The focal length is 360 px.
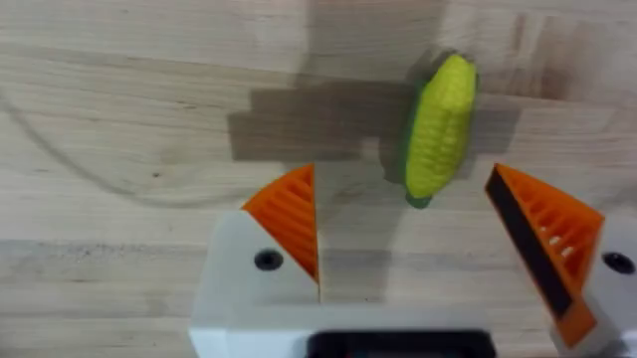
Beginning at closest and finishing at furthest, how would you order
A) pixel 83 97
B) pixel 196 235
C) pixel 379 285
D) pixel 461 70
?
pixel 461 70, pixel 83 97, pixel 196 235, pixel 379 285

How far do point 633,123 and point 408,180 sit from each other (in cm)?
16.2

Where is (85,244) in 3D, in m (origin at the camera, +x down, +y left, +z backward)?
(0.043, 0.159, -0.250)

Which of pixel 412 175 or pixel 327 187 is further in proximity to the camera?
pixel 327 187

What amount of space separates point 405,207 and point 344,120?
8.0 centimetres

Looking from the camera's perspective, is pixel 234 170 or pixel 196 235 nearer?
pixel 234 170

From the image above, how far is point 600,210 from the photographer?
0.28 m

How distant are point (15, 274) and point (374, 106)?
27.6 centimetres

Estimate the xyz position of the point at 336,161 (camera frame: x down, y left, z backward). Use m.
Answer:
(-0.014, -0.014, -0.237)

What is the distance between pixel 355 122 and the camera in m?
0.23

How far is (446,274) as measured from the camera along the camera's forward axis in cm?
29.3

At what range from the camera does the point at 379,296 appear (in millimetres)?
299

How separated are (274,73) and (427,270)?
0.634 feet

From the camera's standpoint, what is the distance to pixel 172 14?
0.19m

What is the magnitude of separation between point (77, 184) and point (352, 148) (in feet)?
0.58

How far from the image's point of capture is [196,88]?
208mm

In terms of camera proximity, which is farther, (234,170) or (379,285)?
(379,285)

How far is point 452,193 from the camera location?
0.841 feet

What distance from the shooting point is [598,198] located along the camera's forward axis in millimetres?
269

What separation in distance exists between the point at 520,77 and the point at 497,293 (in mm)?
185

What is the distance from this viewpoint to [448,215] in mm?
265

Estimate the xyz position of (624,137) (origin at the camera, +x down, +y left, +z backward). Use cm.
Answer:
(-3.1, -21.1, -24.7)

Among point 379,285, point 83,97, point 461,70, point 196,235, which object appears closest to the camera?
point 461,70
